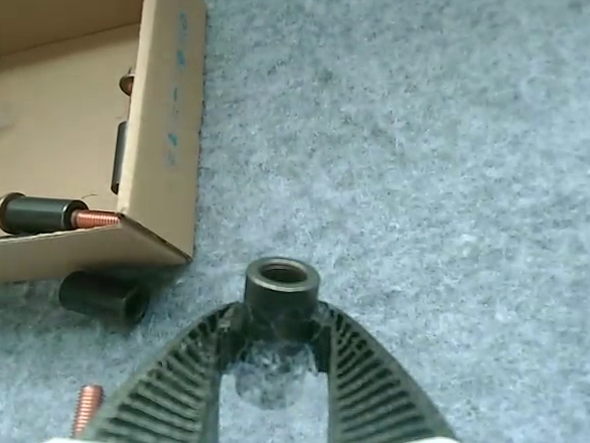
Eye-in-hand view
Along the viewing direction, how far away is the point at (430, 264)? Give it in millimetres. Return JSON.
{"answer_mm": 176}

How far do you reckon the point at (25, 280) is from the point at (437, 21)? Give it in millimetres. Return JSON.
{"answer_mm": 233}

I want to know how far the point at (92, 140) is from the camera. Give it in millimetres. Return JSON.
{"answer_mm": 245}

For this image, determine the depth of the point at (25, 280). Give it in millimetres. Return JSON.
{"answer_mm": 223}

